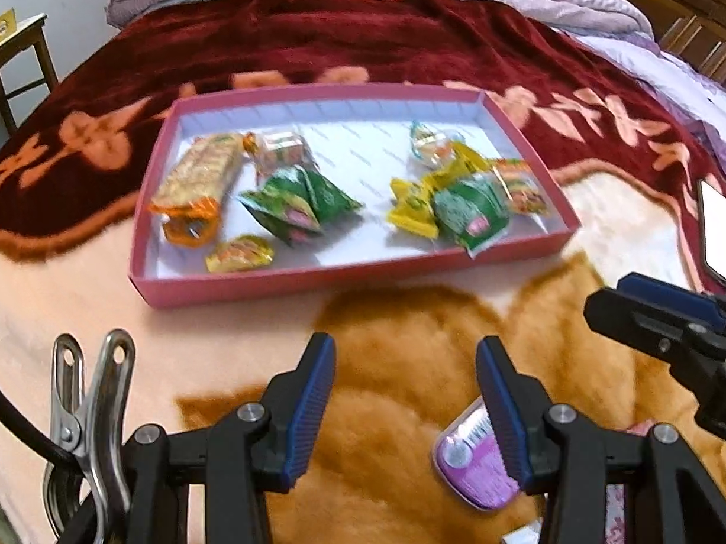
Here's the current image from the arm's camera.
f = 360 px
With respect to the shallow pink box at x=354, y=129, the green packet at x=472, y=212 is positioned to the right in the frame.
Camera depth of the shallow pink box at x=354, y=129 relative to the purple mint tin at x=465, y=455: farther.
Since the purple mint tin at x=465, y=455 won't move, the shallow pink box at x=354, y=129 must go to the right in the image to meet it.
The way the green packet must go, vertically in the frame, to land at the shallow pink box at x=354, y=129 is up.
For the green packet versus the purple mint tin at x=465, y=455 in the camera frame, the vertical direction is up.
